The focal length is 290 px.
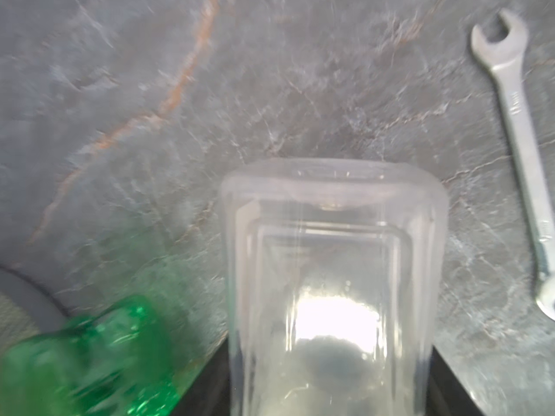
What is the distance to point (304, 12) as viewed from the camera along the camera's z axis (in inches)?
5.84

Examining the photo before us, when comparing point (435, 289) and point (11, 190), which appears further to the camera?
point (11, 190)

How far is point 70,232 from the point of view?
0.667 feet

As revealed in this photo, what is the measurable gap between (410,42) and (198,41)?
117 millimetres

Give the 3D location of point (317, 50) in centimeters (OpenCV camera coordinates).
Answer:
(2.2, -7.8, 14.8)

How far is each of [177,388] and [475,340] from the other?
16.2 cm

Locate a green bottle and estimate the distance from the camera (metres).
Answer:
(91, 370), 0.145 metres

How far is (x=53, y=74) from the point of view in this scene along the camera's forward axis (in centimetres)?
19.9

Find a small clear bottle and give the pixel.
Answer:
(330, 269)

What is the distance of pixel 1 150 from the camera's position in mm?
215

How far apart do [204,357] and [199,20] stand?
0.583 ft

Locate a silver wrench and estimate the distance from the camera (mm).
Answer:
(528, 160), 119 mm

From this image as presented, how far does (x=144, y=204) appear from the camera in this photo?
0.611ft

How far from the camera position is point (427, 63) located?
13.2 centimetres

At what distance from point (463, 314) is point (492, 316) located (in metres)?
0.013

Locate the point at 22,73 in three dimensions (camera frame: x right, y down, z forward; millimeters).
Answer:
(-157, -81, 206)

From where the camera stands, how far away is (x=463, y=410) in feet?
0.199

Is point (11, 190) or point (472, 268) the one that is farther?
point (11, 190)

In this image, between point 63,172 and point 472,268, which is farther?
point 63,172

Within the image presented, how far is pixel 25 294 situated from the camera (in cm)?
20.3
